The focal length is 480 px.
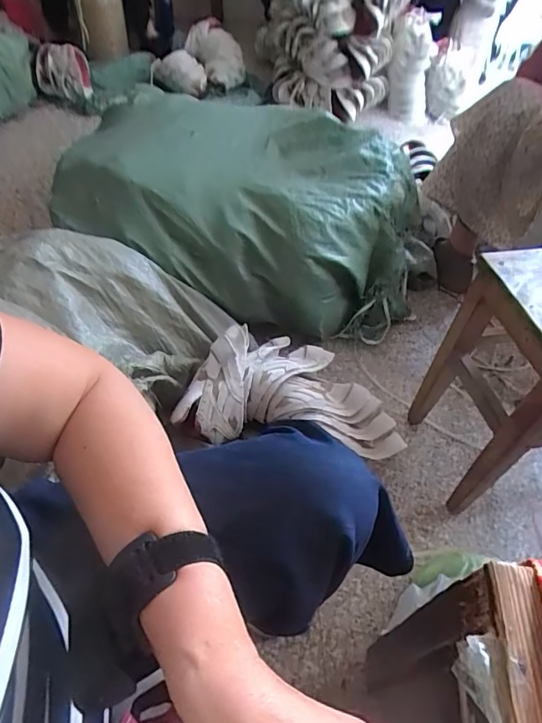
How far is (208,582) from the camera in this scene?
25.5cm

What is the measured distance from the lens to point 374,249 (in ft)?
3.343

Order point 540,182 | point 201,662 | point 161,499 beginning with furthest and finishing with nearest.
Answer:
1. point 540,182
2. point 161,499
3. point 201,662

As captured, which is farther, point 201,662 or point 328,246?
point 328,246

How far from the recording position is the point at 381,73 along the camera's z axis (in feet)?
5.985

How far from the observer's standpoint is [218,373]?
0.861 m

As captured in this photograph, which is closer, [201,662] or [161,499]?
[201,662]

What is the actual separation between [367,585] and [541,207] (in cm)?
80.0

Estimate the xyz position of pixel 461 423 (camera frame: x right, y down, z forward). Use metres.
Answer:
(0.403, 0.131, 1.010)

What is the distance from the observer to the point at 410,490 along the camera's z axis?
91.5 centimetres

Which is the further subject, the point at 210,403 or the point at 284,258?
the point at 284,258

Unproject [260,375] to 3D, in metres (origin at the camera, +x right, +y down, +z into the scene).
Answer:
(-0.019, 0.027, 0.894)

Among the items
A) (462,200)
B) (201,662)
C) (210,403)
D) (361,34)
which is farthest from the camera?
(361,34)

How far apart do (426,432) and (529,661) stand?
67.9 centimetres

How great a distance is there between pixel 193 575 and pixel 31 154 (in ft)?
5.590

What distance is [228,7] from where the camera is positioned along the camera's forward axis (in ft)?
7.381

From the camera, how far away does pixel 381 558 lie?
564 millimetres

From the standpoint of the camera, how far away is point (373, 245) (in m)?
1.017

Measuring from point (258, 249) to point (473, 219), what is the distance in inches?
22.77

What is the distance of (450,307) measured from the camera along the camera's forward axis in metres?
1.255

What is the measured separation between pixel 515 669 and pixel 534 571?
75 mm

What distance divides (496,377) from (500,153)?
48.9 cm

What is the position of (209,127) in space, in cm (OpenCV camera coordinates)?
(-14.3, -54.2, 110.4)
